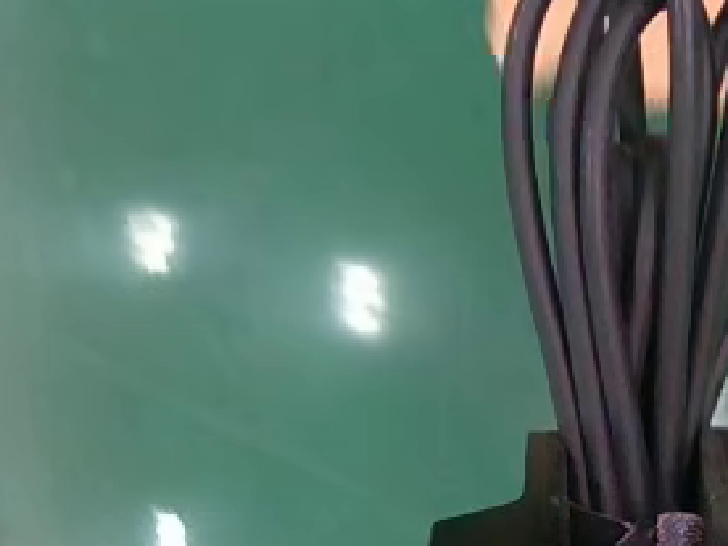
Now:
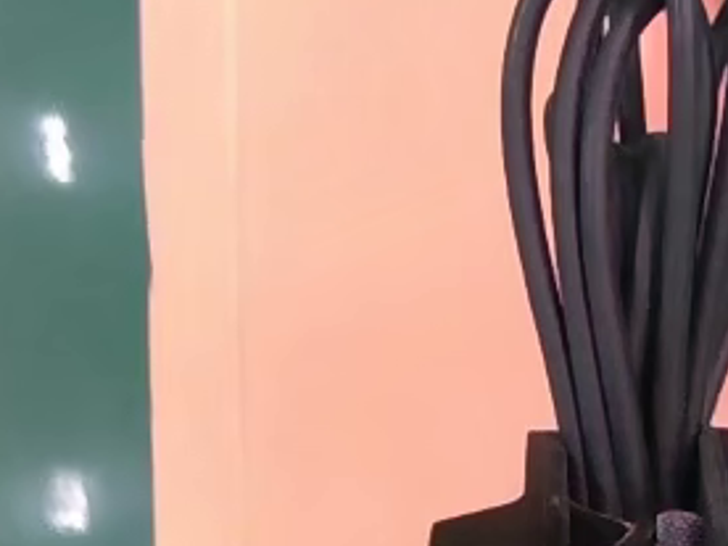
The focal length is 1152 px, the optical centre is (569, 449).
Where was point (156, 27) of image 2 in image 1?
out of view
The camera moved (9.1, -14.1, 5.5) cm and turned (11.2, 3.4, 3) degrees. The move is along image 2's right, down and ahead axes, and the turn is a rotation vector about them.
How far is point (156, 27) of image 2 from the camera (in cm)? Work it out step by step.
In image 1: out of view, so can't triangulate
Depth by eye ≈ 49.1 cm
